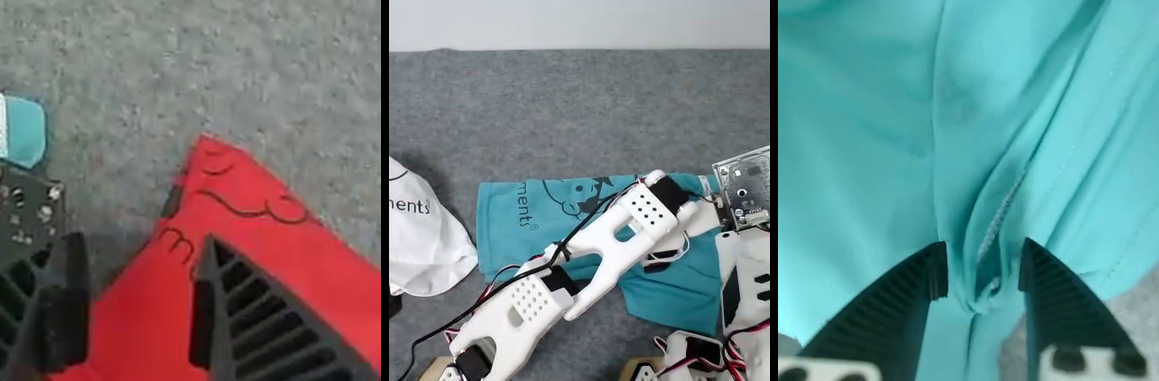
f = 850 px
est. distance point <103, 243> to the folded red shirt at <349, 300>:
126 millimeters
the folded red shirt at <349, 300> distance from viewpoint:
432 millimeters
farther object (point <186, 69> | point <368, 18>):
point <368, 18>
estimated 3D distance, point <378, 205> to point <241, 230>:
125 millimeters
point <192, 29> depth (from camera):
477 millimeters
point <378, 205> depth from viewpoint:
509 millimeters
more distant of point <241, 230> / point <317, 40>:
point <317, 40>
